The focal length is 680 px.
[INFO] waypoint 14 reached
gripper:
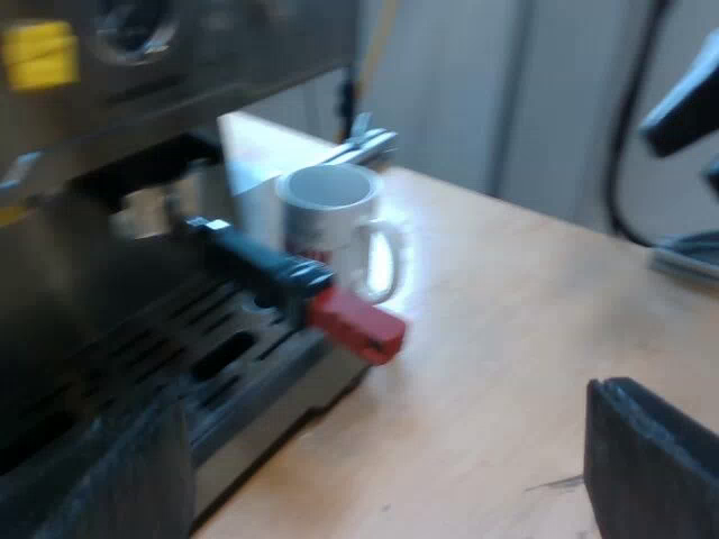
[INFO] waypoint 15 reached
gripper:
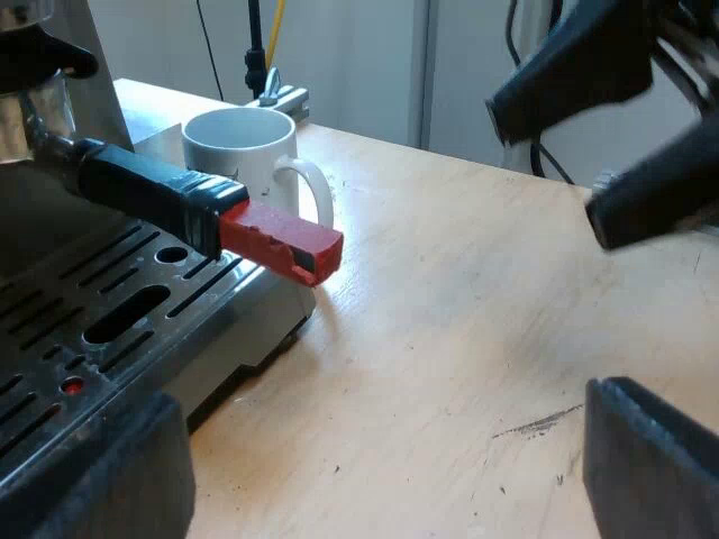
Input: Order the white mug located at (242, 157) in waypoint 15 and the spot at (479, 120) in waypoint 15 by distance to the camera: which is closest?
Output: the white mug located at (242, 157) in waypoint 15
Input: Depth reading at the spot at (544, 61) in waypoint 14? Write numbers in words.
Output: one hundred twenty-one centimetres
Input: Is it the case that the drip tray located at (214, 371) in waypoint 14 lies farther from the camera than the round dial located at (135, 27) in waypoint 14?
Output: yes
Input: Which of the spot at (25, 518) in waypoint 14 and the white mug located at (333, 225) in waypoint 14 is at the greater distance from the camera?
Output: the white mug located at (333, 225) in waypoint 14
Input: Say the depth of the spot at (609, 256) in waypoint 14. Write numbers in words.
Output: sixty-five centimetres
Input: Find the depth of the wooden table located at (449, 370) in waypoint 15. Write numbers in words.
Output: forty-two centimetres
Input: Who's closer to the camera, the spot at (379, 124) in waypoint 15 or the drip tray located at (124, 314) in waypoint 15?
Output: the drip tray located at (124, 314) in waypoint 15
